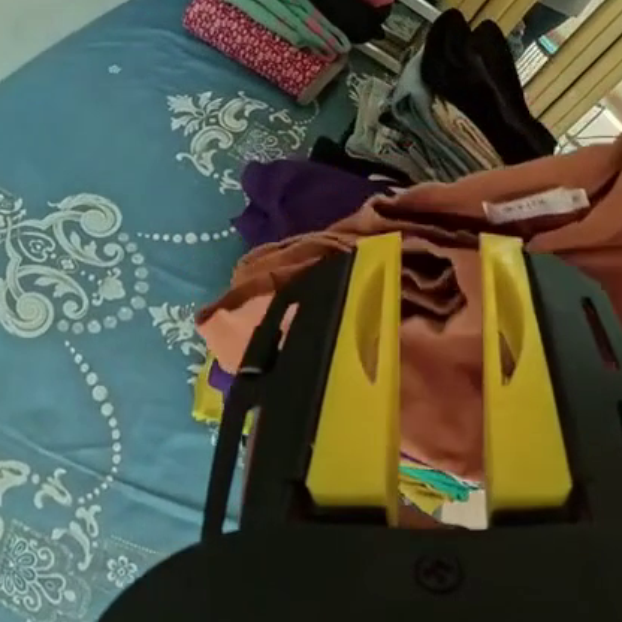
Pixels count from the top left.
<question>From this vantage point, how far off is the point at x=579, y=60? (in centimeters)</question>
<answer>Approx. 84.8 cm</answer>
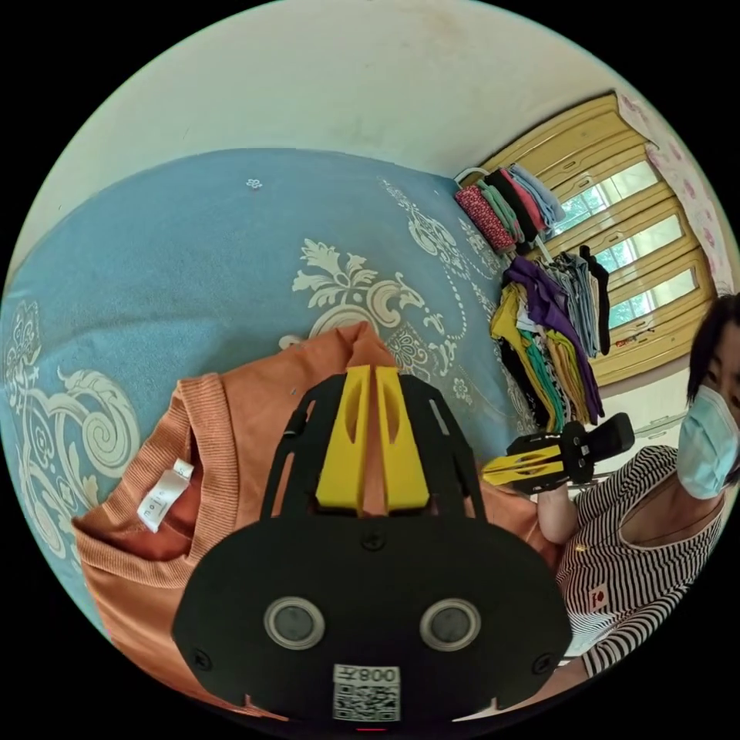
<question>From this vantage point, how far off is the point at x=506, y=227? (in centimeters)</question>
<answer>Approx. 71.1 cm</answer>
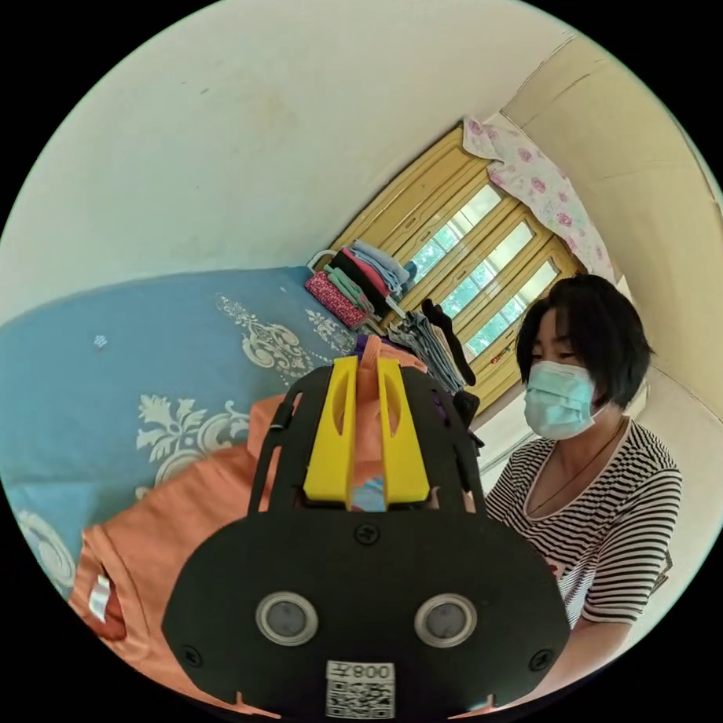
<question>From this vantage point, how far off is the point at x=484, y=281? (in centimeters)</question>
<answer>Approx. 139.6 cm</answer>
